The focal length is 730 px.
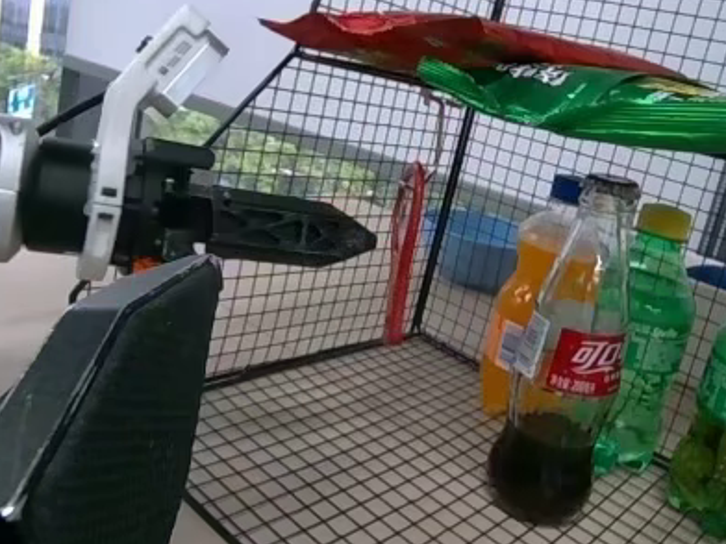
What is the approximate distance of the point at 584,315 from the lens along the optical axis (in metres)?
0.338

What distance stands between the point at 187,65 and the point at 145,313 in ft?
0.838

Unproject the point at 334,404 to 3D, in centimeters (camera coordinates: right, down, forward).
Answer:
(-1.6, 7.7, 43.8)

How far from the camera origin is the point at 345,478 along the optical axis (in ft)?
1.223

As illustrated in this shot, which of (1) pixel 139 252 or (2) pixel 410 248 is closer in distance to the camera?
(1) pixel 139 252

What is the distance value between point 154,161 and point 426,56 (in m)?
0.120

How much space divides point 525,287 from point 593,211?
0.317 feet

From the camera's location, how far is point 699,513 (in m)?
0.380

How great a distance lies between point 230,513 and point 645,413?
22.7 centimetres

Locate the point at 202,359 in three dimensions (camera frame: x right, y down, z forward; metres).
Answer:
(-0.021, 0.011, 0.098)

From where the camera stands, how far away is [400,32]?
29.0 cm

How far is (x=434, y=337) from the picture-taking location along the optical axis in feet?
1.795

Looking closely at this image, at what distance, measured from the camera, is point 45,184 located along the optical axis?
299mm

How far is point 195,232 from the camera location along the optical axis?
0.314 metres

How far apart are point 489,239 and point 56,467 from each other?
0.620 m

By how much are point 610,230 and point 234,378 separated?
23.1cm

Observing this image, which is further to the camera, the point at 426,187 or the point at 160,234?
the point at 426,187

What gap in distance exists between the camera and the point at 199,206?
31.2cm

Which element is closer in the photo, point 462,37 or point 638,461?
point 462,37

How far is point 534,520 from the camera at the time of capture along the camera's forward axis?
0.371m

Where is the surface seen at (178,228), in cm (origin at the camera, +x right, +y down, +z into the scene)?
(-7.7, -1.9, 31.1)
